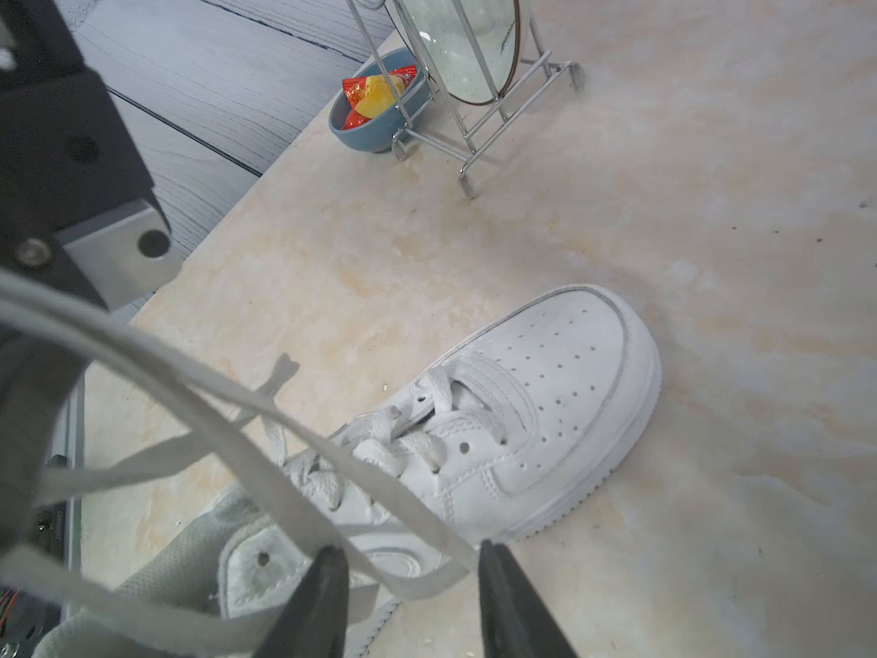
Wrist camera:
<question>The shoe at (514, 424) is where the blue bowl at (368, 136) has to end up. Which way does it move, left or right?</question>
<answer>Right.</answer>
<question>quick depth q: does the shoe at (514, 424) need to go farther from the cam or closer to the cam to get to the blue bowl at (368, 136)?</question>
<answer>Farther.</answer>
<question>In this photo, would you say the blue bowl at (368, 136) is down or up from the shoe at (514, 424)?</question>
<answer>Up.</answer>
